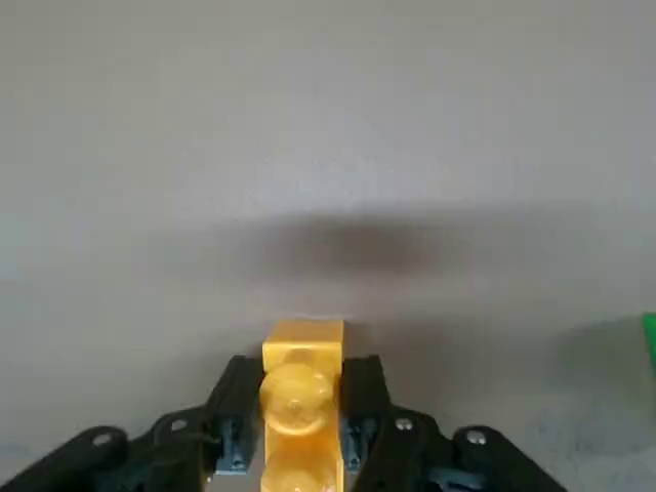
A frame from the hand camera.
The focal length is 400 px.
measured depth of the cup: No cup in this image.
